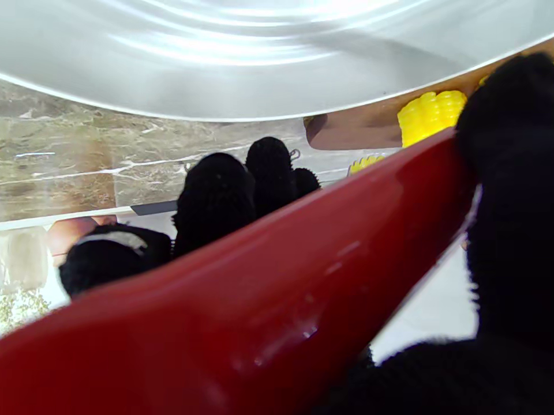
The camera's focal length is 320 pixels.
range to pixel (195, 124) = 22.9 centimeters
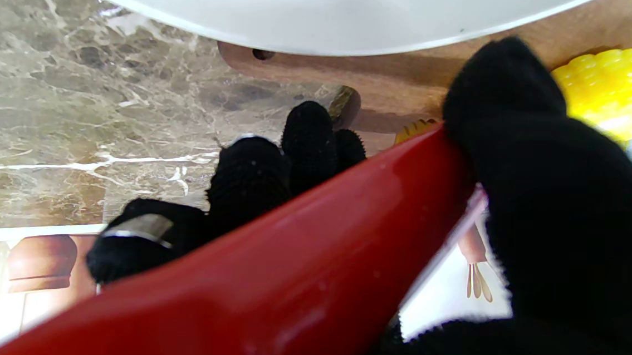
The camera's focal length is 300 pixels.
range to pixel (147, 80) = 14.7 centimeters
